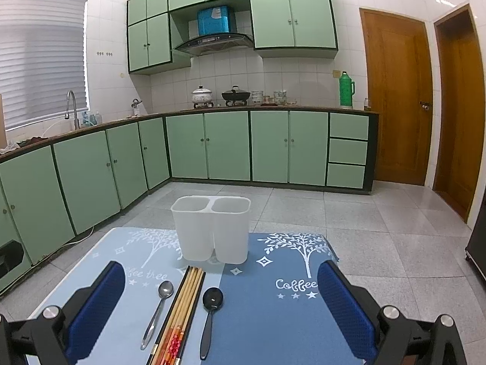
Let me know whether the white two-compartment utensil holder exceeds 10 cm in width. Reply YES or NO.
YES.
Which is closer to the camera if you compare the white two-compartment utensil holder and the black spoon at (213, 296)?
black spoon
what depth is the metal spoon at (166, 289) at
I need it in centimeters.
40.0
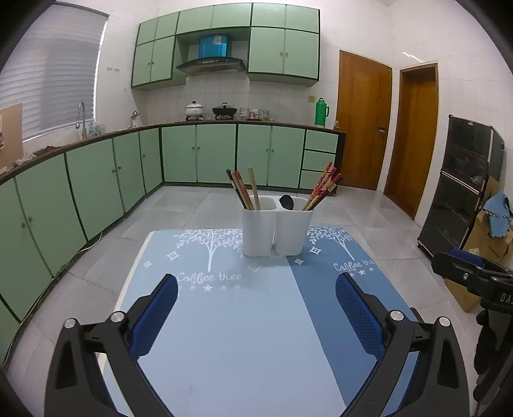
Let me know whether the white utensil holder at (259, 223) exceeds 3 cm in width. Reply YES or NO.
YES.
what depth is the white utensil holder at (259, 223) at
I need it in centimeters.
39.8
